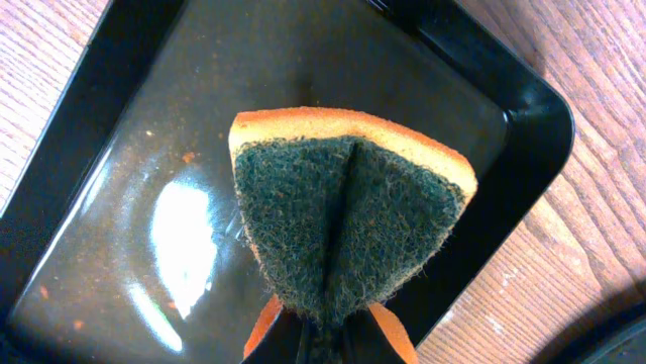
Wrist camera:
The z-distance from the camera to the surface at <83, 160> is 15.1 cm.
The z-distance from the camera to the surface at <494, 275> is 21.1 cm.
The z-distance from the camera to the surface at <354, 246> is 7.4 cm.
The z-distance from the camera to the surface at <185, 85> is 15.7 cm.
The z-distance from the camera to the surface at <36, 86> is 15.3 cm.
